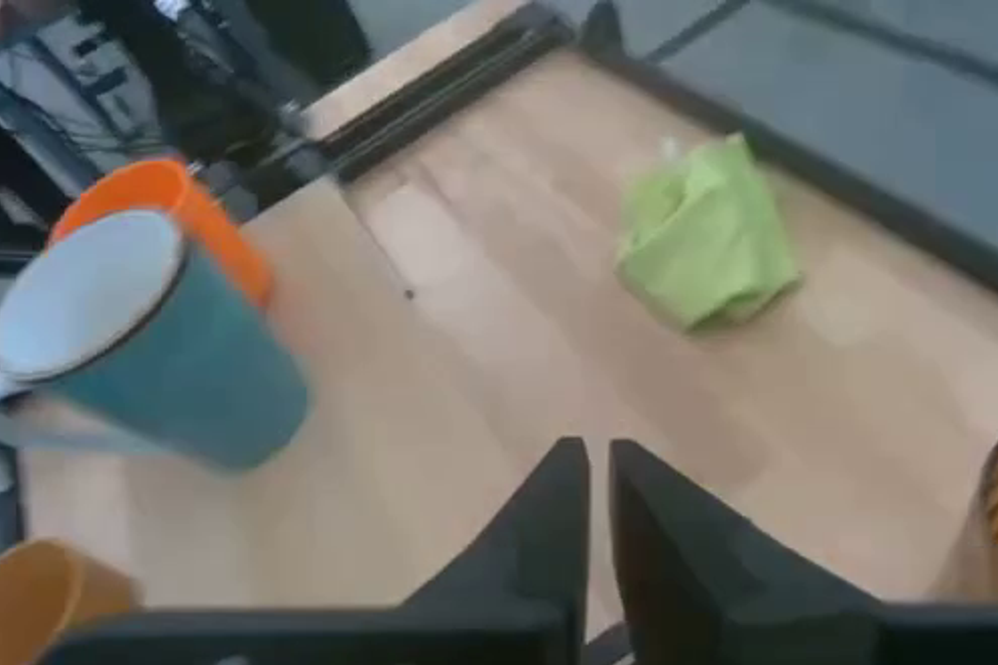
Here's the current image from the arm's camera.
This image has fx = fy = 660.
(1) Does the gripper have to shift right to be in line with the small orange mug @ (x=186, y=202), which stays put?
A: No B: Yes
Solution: A: No
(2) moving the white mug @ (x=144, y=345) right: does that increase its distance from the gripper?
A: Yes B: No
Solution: B: No
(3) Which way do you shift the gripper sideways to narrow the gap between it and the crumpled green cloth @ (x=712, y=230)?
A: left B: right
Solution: B: right
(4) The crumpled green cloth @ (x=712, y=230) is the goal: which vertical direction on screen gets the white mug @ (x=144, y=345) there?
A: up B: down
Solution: A: up
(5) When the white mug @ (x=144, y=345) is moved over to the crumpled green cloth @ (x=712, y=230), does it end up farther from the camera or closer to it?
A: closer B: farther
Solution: B: farther
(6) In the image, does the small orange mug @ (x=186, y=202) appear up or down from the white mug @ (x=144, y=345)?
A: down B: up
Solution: B: up
